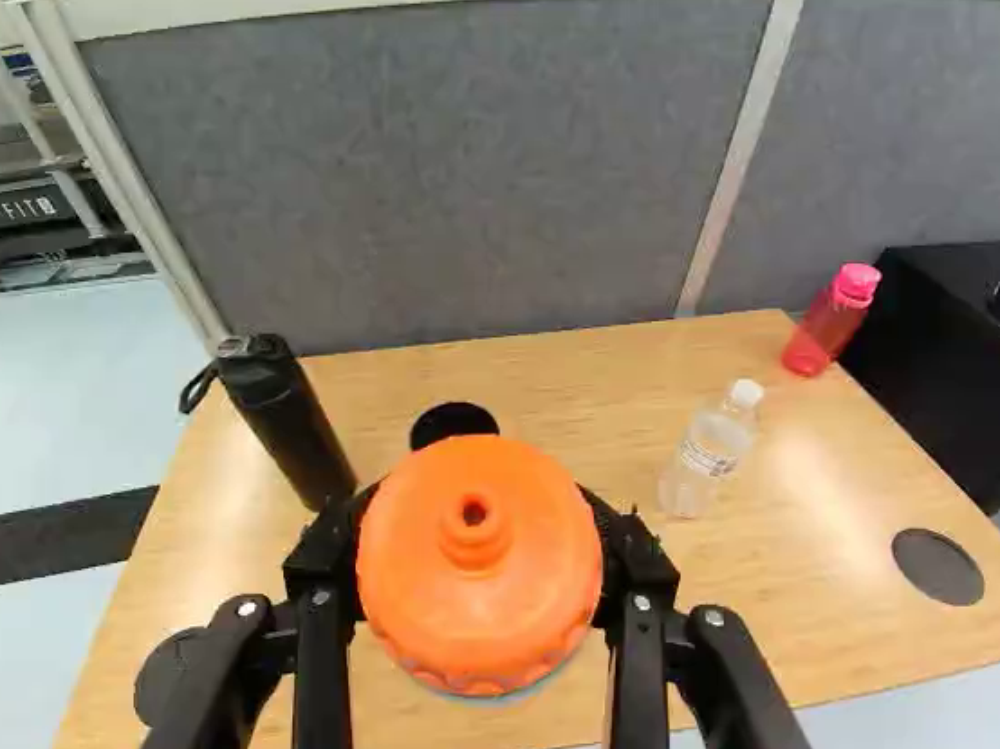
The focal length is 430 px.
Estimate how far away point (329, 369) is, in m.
0.76
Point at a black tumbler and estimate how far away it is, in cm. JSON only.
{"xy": [257, 369], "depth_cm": 39.2}
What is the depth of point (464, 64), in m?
0.53
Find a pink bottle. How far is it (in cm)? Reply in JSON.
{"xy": [834, 314], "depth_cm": 60.4}
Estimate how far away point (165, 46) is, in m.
0.48
